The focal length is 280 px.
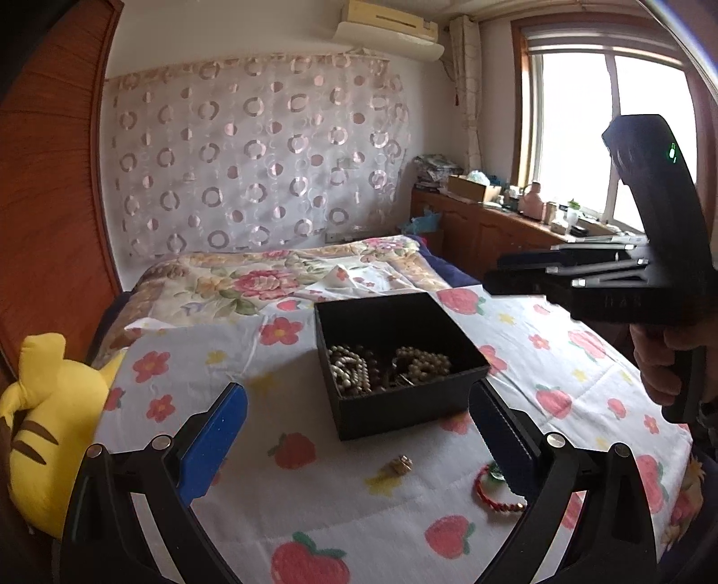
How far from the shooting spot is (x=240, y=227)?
1821 millimetres

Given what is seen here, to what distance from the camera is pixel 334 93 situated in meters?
1.57

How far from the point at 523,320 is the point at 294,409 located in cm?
34.5

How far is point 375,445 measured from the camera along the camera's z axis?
20.1 cm

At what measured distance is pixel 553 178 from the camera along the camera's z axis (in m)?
1.45

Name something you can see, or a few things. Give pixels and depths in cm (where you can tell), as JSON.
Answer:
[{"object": "red cord bracelet", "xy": [494, 497]}, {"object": "white sheet", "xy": [341, 517], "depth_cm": 14.7}, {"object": "small gold ring", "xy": [400, 464]}, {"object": "wooden cabinet", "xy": [494, 224], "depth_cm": 149.4}, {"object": "wooden headboard", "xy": [45, 202]}, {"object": "yellow plush toy", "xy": [50, 418]}]

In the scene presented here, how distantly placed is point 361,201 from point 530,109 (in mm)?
1560

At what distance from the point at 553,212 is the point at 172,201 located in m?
2.49

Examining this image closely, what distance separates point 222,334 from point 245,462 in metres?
0.18

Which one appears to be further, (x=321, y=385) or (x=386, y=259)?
(x=386, y=259)

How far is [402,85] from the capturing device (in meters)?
1.68

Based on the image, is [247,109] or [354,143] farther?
[354,143]

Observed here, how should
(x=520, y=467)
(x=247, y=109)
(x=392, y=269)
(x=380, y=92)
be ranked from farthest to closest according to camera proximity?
(x=380, y=92)
(x=247, y=109)
(x=392, y=269)
(x=520, y=467)

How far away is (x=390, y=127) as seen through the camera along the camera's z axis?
1831 millimetres

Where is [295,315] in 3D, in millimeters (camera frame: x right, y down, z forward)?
(-84, 13, 359)

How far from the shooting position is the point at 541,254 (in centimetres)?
16.7

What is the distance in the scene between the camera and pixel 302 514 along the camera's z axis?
0.480ft

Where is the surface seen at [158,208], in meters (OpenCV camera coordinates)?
(-1.416, -0.688, 1.488)
